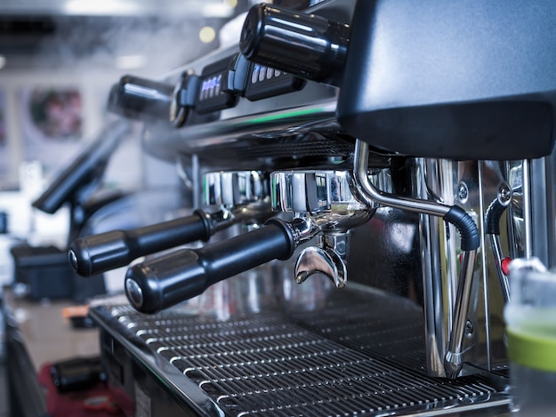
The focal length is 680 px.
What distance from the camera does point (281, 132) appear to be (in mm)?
562

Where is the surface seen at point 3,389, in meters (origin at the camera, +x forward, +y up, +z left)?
(3.01, -0.80, 1.21)

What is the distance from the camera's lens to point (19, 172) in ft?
17.4

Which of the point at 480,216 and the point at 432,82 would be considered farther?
the point at 480,216

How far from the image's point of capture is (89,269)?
57 cm

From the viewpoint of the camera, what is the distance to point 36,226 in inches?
173

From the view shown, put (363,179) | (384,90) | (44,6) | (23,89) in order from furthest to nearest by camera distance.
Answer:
(23,89)
(44,6)
(363,179)
(384,90)

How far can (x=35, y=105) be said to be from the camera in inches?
209

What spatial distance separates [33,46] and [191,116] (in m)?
4.30

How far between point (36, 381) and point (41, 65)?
4653mm

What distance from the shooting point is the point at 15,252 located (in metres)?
1.57

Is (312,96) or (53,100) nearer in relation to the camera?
(312,96)

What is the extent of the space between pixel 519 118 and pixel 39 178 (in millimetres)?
4824

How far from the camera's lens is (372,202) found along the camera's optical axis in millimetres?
516

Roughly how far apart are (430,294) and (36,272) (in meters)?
1.17

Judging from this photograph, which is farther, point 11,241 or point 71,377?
point 11,241

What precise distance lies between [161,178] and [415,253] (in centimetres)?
114

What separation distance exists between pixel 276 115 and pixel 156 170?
1.12 m

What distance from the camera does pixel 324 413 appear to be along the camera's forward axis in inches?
19.9

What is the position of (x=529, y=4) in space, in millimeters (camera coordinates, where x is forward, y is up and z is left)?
(423, 127, -156)

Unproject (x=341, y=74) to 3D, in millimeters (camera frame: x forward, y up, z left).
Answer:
(432, 85, -40)

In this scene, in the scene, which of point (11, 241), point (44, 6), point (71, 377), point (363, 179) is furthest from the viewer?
point (11, 241)

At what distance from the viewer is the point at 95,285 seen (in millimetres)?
1485
